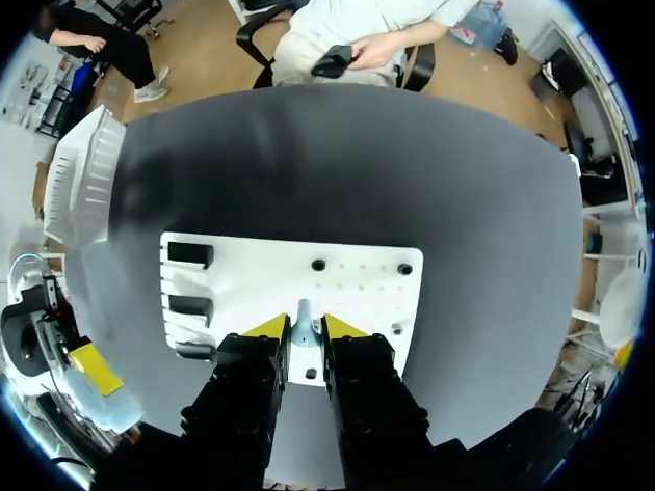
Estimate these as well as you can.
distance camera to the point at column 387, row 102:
20.3 centimeters.
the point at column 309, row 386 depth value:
21.7 centimeters.
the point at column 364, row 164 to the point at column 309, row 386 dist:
25.2 centimeters.
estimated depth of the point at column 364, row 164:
20.7 centimeters.
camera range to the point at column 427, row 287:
20.7 centimeters.
